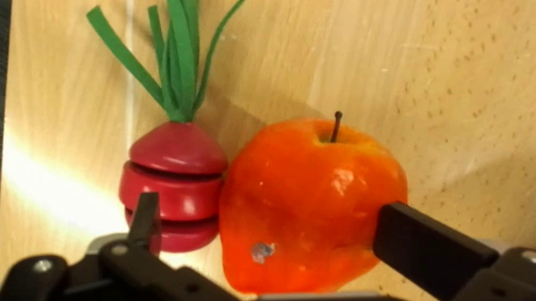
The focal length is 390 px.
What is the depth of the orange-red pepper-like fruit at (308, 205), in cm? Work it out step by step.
True size ≈ 6.5 cm
Opposite edges: (220, 207), (384, 204)
Size in the image = sqrt((384 - 220)^2 + (207 - 204)^2) = 164 px
Distance from the camera = focal length * true size / size in the image = 390 * 6.5 / 164 = 15.5 cm
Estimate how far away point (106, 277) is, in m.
0.105
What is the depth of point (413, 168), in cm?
20.6
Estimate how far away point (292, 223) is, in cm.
14.5
